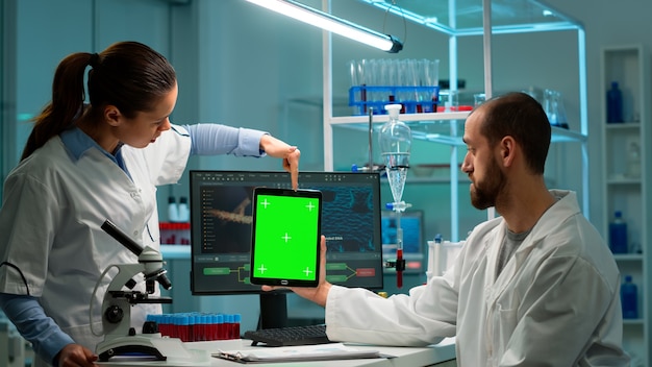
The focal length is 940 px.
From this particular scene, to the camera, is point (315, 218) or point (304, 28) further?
point (304, 28)

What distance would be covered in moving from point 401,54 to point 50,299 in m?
5.38

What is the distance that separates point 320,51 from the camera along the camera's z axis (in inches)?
293

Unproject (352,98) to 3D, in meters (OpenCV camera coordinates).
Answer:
(0.10, -0.32, 3.54)

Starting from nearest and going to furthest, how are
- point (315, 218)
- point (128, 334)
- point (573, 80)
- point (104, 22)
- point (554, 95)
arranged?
1. point (128, 334)
2. point (315, 218)
3. point (554, 95)
4. point (104, 22)
5. point (573, 80)

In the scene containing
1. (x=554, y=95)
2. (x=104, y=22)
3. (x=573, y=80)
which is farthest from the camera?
(x=573, y=80)

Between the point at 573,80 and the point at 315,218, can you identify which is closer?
the point at 315,218

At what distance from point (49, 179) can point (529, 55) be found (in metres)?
5.32

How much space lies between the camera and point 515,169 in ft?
7.54

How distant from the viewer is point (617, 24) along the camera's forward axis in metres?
6.65

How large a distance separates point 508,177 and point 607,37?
474 cm

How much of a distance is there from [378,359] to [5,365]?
257 cm

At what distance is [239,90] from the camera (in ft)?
20.2

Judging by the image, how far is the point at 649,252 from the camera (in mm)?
6273

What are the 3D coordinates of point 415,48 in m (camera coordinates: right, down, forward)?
(0.69, -1.05, 7.29)

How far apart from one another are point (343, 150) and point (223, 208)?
460 cm

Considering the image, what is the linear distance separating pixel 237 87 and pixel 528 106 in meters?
4.01

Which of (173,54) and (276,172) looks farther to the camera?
(173,54)

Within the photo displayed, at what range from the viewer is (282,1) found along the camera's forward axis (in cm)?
262

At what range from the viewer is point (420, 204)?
7.11 metres

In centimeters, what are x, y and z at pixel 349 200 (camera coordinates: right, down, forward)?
(7, 5, 293)

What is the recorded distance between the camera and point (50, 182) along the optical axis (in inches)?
84.7

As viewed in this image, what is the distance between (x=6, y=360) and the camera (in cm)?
432
